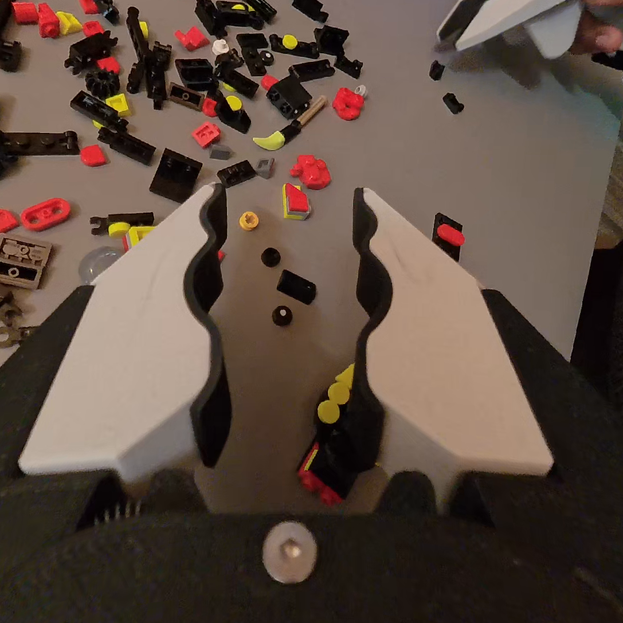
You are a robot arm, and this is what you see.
How much distance separates the camera from point (615, 202)?
1.766 metres
Is it point (289, 37) or point (504, 224) that's closer to the camera?
Point (289, 37)
Looking at this photo, what's the depth of point (498, 325)?
0.088 metres
Which of the two, point (548, 220) or point (320, 382), is further from the camera?
Point (548, 220)
In three-dimensional space, how far apart are point (320, 382) and point (498, 325)?
0.111 metres
